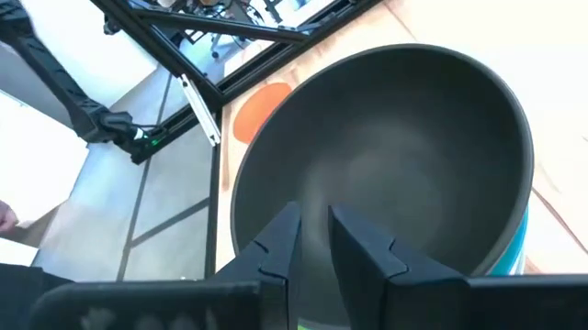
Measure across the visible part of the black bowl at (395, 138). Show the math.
True size ≈ 14.4 cm
Opposite edges: (232, 233), (526, 125)
Size in pixels = sqrt((526 - 232)^2 + (233 - 125)^2) = 313 px
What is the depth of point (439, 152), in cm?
18.1
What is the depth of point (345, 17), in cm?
55.0
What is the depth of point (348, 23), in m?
0.555
